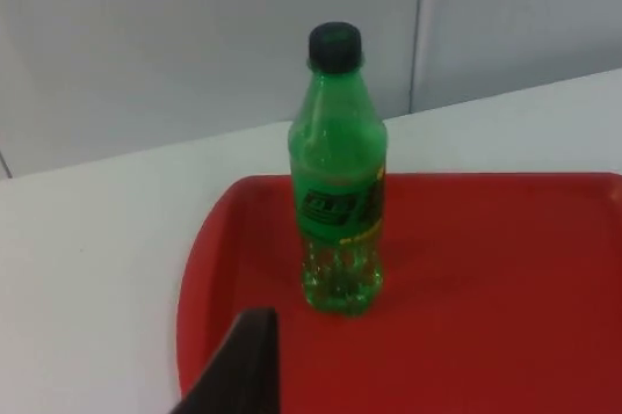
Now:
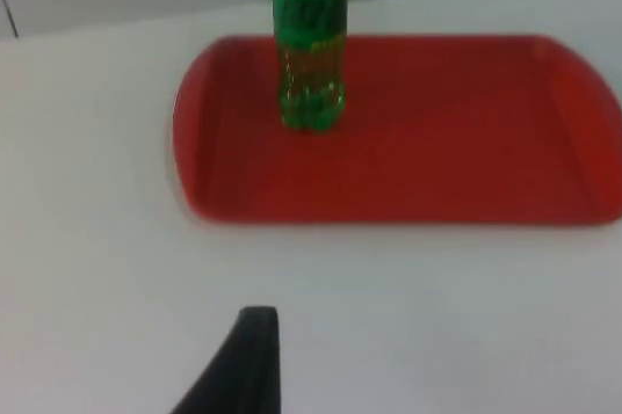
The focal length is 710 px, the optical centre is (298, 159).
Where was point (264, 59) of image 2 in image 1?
[287, 205]
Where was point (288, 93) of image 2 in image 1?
[313, 278]
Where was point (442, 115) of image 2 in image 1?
[502, 291]
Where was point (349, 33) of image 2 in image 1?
[388, 164]
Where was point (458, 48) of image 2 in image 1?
[519, 190]
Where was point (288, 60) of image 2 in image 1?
[313, 246]
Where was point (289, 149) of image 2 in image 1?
[316, 342]
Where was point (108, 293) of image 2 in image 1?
out of view
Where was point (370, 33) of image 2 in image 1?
[413, 170]
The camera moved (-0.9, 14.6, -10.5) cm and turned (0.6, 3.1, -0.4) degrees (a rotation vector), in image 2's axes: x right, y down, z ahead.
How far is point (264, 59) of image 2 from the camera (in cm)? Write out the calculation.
Same point in image 1: (287, 205)
Lens distortion: small
Without the rotation = (287, 205) rotated by (-0.6, -3.1, 0.4) degrees = (248, 212)
Disparity in y = 212 − 59 = 153 px
Pixels from centre = 212 − 159 = 53 px
Depth = (focal length × move down − pixels from centre × move ahead) ÷ disparity = (710 × 14.6 − 53 × (-10.5)) ÷ 153 = (10366 − (-556.5)) ÷ 153 = 10922.5 ÷ 153 = 71.4 cm
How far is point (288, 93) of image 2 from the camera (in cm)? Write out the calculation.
Same point in image 1: (313, 278)
Lens distortion: small
Without the rotation = (313, 278) rotated by (-0.6, -3.1, 0.4) degrees = (274, 286)
Disparity in y = 286 − 93 = 193 px
Pixels from centre = 286 − 159 = 127 px
Depth = (focal length × move down − pixels from centre × move ahead) ÷ disparity = (710 × 14.6 − 127 × (-10.5)) ÷ 193 = (10366 − (-1333.5)) ÷ 193 = 11699.5 ÷ 193 = 60.6 cm
